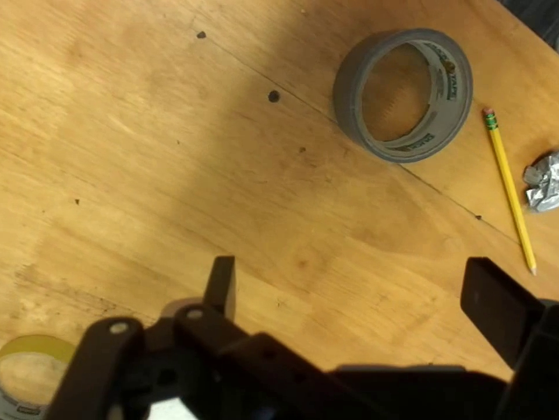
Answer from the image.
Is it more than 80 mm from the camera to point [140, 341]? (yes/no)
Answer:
Yes.
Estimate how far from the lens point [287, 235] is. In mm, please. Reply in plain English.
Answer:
About 382 mm from the camera.
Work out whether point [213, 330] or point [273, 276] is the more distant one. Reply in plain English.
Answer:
Probably point [273, 276].
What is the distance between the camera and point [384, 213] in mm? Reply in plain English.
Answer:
Point [384, 213] sits about 388 mm away.
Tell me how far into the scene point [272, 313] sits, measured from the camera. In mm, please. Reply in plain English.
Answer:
Its depth is about 409 mm.
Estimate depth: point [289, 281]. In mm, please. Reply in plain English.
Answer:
The depth is 400 mm.
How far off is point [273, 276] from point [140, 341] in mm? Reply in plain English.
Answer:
Just about 293 mm.
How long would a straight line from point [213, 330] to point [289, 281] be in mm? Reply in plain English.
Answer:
Somewhere around 296 mm.
